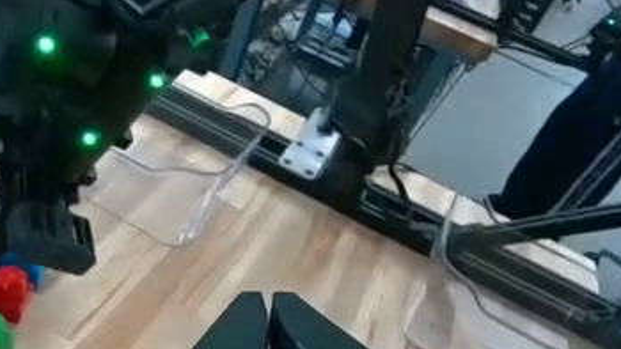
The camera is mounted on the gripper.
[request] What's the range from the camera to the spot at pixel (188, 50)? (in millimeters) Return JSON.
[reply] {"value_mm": 344}
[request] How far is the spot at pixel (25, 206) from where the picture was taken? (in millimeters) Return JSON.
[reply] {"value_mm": 344}
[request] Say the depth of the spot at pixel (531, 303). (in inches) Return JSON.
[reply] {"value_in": 27.9}
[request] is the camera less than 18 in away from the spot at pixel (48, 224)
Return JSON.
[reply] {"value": true}
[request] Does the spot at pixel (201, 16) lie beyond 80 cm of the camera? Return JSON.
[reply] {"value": false}
